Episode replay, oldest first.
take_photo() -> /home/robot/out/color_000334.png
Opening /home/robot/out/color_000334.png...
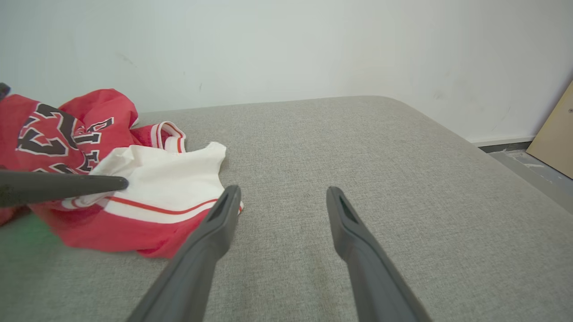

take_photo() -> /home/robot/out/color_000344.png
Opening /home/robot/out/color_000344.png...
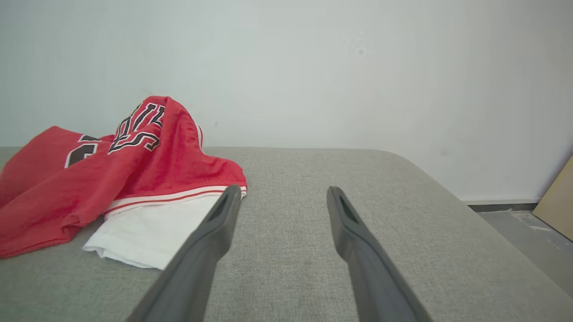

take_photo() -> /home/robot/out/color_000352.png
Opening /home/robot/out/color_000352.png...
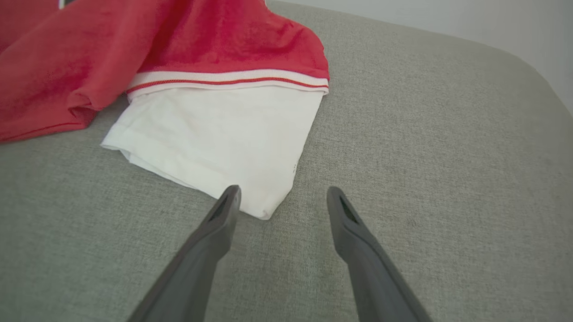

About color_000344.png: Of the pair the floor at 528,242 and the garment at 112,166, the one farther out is the floor.
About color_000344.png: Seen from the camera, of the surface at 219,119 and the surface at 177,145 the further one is the surface at 219,119.
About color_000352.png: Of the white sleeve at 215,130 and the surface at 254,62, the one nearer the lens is the white sleeve at 215,130.
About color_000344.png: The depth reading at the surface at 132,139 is 10.0 inches.
